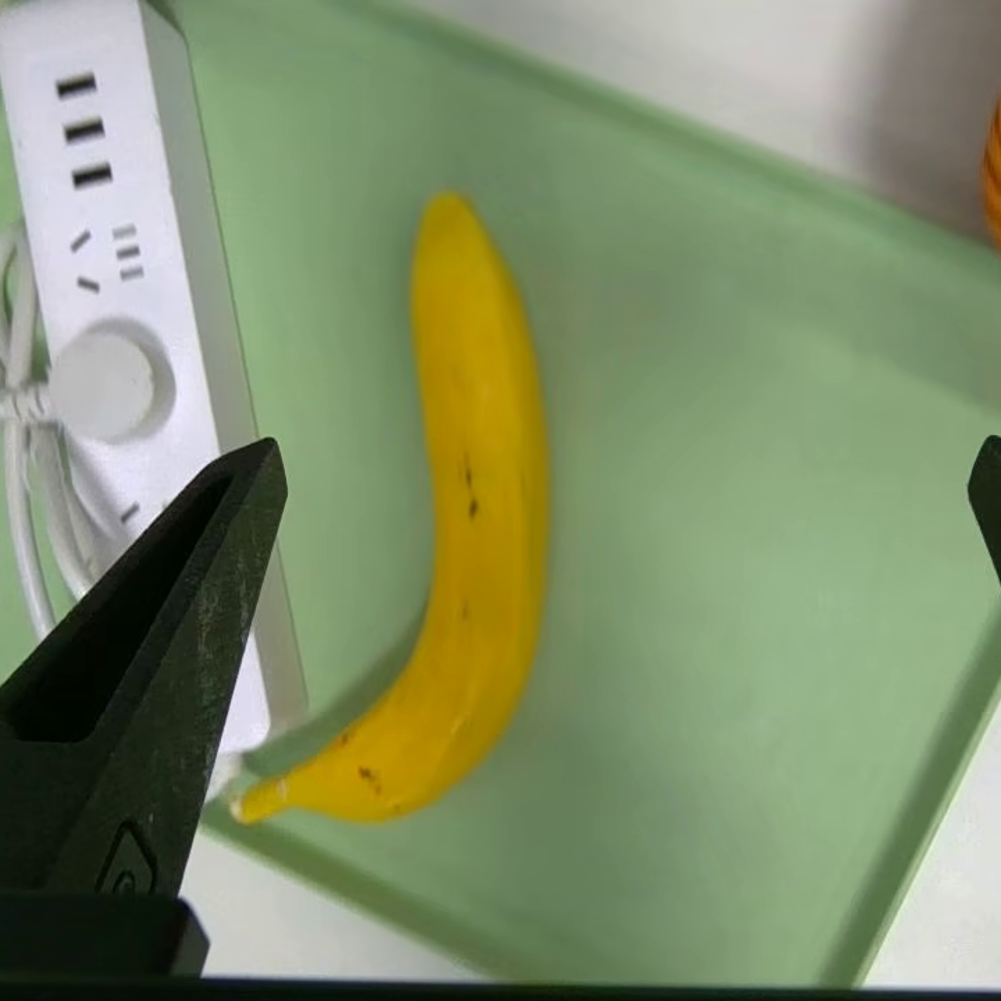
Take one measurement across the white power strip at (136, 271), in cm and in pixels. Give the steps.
Real span ≈ 5.5 cm
Edges: (38, 288), (223, 256)
Apparent span = √((223 − 38)² + (288 − 256)²) = 188 px
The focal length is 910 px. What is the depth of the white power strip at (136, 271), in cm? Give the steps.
Distance = focal length × real span / apparent span = 910 × 5.5 / 188 = 26.6 cm
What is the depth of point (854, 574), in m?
0.280
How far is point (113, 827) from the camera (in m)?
0.071
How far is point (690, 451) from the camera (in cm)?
28.5
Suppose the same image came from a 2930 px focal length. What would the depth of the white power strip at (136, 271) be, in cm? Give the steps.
Distance = focal length × real span / apparent span = 2930 × 5.5 / 188 = 85.7 cm
